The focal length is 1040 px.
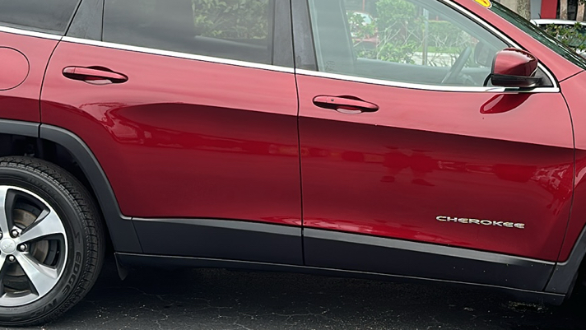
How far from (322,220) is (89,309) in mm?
1357

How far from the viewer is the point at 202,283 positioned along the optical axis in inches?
220

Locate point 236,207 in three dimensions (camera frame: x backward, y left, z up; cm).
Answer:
(-448, 24, -18)

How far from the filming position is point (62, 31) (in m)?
4.65

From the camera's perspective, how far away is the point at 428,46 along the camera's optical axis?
457cm

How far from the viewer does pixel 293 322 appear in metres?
4.92

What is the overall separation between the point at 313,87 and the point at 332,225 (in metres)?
0.59

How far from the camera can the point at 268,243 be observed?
177 inches

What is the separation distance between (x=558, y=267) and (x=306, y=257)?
42.0 inches

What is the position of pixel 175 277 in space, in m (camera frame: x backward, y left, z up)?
(-5.67, 0.63, -0.61)

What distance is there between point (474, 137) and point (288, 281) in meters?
1.77

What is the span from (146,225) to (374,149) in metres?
1.07

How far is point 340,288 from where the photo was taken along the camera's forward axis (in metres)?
5.51

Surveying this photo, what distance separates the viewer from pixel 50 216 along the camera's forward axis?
4.61 meters

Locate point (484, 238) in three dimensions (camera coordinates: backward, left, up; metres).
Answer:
(-4.31, -0.80, -0.31)

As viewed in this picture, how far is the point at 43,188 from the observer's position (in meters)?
4.59

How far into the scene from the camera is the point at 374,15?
4585 mm

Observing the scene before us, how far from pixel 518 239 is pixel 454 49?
88 centimetres
